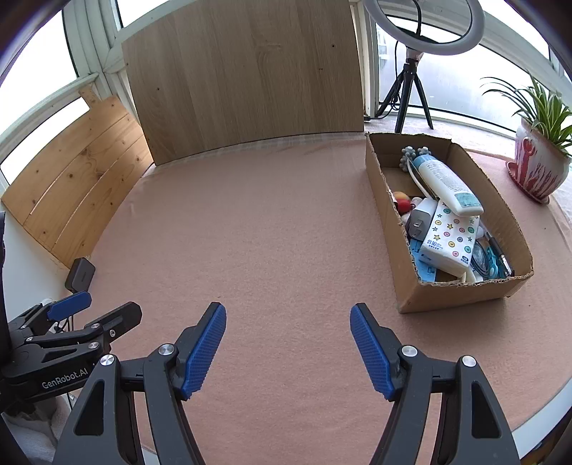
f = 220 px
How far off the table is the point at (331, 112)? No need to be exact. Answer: Around 0.04 m
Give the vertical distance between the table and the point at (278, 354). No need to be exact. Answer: Around 0.00 m
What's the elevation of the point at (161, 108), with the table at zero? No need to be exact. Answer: Around 0.15 m
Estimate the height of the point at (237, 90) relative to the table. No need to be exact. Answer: Around 0.13 m
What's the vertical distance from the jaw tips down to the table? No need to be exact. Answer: Around 0.08 m
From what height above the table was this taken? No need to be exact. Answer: Around 0.21 m
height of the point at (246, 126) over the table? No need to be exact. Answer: Around 0.04 m
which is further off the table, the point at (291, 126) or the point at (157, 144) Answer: The point at (157, 144)
